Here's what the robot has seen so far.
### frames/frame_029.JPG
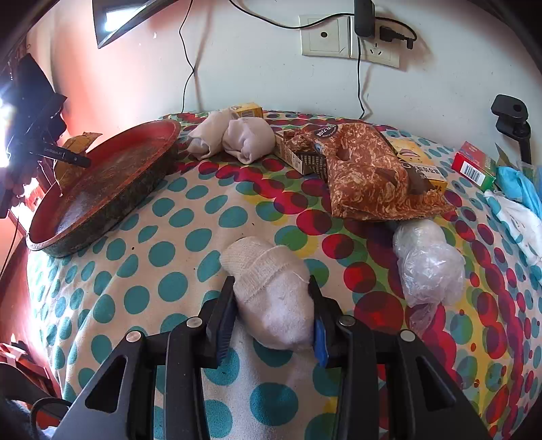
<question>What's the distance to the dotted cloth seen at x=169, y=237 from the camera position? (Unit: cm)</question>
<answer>16.7</answer>
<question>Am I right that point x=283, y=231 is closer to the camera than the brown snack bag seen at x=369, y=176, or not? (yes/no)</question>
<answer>no</answer>
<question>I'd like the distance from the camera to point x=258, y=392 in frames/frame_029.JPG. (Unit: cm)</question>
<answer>8.5</answer>
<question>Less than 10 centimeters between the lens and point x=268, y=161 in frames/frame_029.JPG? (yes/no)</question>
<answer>no</answer>
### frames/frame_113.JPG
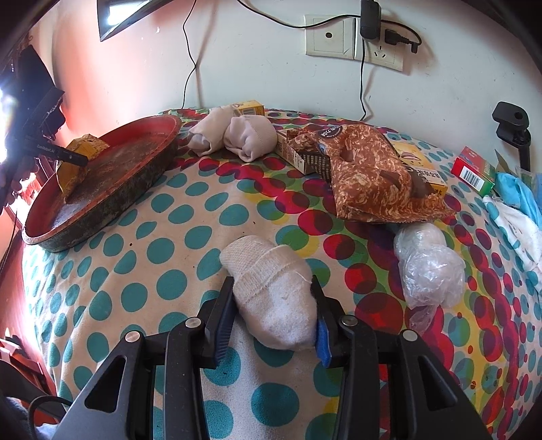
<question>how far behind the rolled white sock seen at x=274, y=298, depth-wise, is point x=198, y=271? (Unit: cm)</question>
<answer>4.7</answer>
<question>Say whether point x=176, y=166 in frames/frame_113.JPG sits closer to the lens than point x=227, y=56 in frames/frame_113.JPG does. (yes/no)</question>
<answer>yes</answer>
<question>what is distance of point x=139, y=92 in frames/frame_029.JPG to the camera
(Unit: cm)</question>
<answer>44.1</answer>
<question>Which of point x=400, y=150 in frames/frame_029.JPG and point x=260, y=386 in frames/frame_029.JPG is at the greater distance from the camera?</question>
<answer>point x=400, y=150 in frames/frame_029.JPG</answer>
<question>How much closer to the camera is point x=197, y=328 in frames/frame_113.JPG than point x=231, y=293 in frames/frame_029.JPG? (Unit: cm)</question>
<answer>2.6</answer>
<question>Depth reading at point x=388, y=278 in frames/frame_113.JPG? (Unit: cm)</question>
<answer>12.6</answer>
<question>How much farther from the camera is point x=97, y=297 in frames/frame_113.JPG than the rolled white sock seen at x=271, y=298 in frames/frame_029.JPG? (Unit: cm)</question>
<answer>2.9</answer>
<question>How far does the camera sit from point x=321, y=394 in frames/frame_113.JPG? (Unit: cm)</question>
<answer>8.2</answer>
